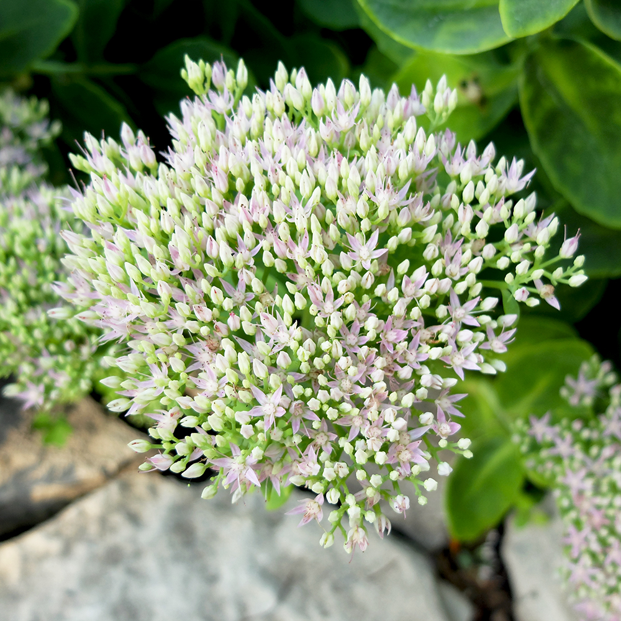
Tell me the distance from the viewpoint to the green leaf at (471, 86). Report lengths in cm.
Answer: 25.5 cm
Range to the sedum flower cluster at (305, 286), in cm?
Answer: 19.9 cm
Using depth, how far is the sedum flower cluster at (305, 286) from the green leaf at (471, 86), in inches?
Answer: 3.7 in
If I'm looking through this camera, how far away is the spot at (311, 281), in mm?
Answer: 196 mm
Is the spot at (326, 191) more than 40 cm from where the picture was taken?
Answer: No
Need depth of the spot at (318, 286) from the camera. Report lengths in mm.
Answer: 195 mm
